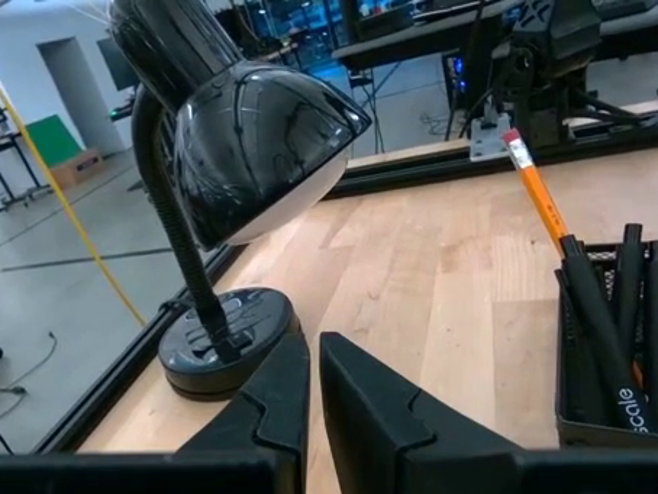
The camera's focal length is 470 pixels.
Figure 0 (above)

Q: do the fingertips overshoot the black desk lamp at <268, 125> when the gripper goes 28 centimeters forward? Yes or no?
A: yes
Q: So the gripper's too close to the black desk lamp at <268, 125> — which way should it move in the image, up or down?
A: down
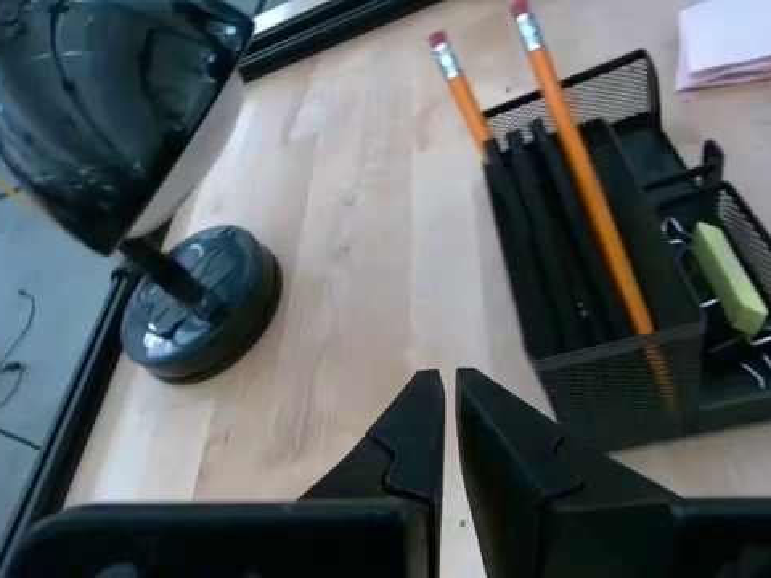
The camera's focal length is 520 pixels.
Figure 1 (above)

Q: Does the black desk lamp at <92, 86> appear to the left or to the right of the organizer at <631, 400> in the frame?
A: left
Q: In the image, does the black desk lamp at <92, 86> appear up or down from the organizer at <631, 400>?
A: up
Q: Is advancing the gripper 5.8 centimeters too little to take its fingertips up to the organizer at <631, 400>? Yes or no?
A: yes
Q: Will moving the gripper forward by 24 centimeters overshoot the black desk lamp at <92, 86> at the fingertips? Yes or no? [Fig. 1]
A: yes
